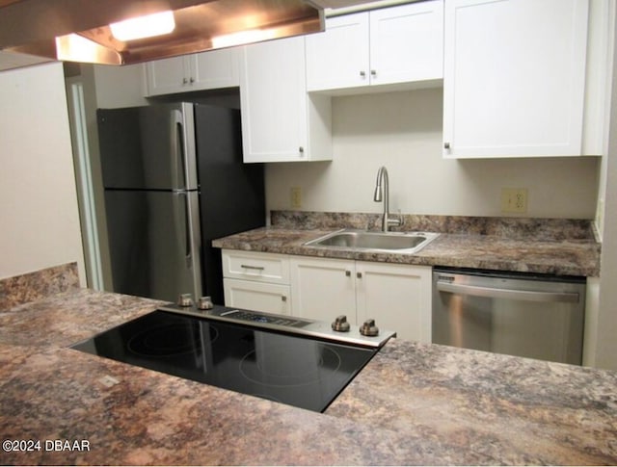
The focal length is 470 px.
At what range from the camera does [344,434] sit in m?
0.76

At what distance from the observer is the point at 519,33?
2125 millimetres

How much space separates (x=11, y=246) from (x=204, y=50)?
965 mm

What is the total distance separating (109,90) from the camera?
10.5 ft

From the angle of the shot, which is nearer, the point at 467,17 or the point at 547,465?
the point at 547,465

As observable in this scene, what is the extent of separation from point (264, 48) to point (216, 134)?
0.57 meters

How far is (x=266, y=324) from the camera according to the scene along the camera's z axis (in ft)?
4.44

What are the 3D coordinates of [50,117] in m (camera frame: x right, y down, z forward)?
(-0.91, -0.41, 1.68)

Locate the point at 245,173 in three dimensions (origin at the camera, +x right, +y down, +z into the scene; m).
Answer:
(-0.41, -0.39, 3.08)

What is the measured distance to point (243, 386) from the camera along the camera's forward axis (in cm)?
100

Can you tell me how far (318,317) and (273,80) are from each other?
138 centimetres

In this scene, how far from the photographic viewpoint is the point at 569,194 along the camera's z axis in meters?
2.46

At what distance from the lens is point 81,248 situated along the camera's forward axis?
1822 millimetres

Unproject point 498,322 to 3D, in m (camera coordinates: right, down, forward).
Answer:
(0.83, 0.39, 2.07)

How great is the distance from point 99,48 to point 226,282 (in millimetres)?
1737

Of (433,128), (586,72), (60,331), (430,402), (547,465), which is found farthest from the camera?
(433,128)

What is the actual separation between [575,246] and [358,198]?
1.24 m

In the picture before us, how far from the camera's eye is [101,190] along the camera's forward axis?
348 centimetres

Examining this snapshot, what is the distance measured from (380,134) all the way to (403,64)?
0.54 meters

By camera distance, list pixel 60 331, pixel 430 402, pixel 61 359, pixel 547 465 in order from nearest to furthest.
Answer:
pixel 547 465, pixel 430 402, pixel 61 359, pixel 60 331

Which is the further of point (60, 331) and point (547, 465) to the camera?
point (60, 331)

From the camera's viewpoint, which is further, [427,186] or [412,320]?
[427,186]

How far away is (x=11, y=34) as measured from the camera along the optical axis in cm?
92
